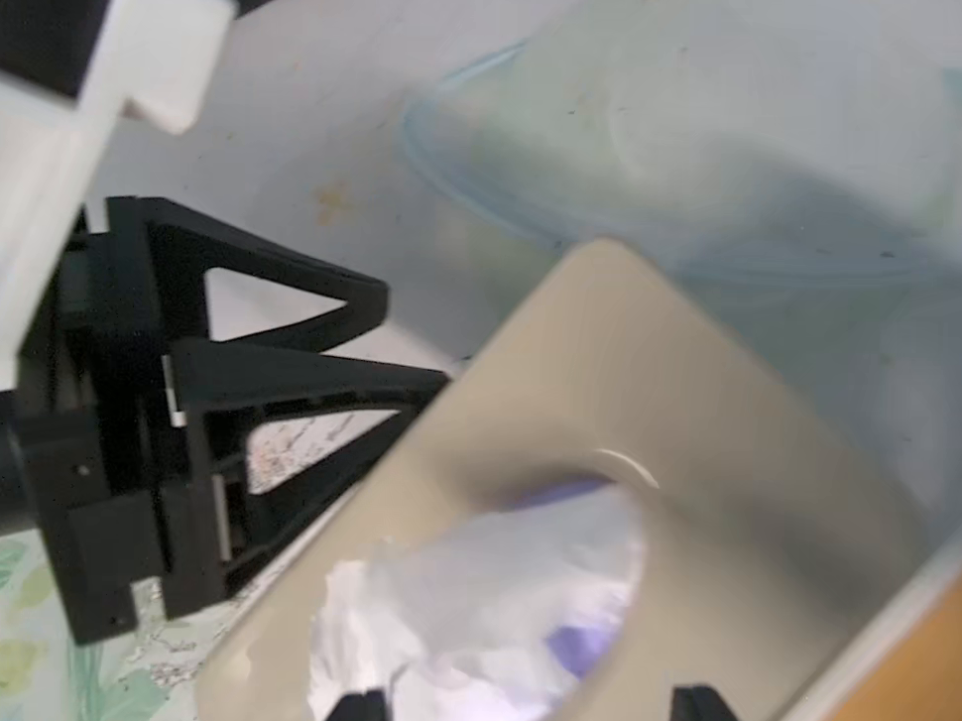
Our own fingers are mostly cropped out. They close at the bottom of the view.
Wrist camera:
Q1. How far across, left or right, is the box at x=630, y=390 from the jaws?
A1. 30 mm right

